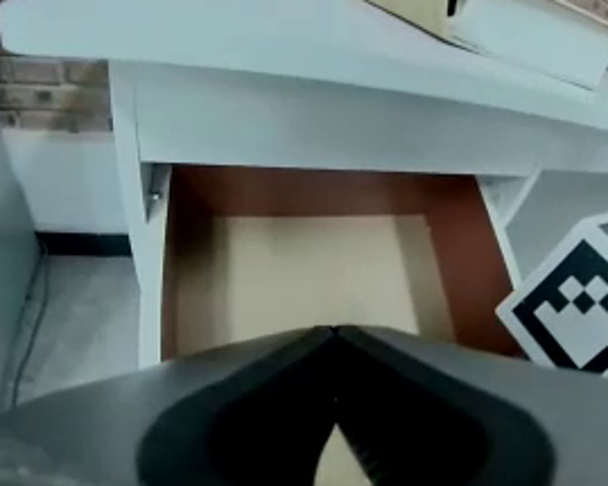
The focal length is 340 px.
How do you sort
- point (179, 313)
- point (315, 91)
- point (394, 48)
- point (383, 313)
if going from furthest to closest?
point (383, 313) → point (179, 313) → point (315, 91) → point (394, 48)

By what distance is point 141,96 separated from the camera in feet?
0.48

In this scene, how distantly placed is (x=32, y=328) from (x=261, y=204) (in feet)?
2.51

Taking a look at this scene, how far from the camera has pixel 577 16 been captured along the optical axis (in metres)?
0.14

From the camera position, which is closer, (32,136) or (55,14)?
(55,14)

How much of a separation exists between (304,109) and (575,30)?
0.18 metres

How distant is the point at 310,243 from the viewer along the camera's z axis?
0.35 meters

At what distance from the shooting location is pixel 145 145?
16.9 cm

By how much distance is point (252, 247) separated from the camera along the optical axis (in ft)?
1.09

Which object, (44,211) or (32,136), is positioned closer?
(32,136)

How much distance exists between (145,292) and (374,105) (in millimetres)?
178

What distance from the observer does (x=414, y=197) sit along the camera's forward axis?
357 millimetres

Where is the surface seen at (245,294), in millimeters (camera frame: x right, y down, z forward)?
(-53, 48, 317)

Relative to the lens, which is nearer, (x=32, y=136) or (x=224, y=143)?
(x=224, y=143)

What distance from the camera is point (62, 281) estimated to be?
2.602 ft

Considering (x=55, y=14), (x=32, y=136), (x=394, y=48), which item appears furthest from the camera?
(x=32, y=136)

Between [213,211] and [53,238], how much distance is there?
733mm

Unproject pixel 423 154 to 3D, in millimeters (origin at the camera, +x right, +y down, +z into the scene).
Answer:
(81, -57, 214)

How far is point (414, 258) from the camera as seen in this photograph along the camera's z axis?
0.37 meters

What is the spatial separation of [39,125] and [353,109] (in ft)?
2.56

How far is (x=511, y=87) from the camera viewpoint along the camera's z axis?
0.12m

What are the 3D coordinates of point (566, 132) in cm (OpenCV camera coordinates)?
(22.1, -8.2, 23.0)

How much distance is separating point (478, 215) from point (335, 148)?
0.610 ft
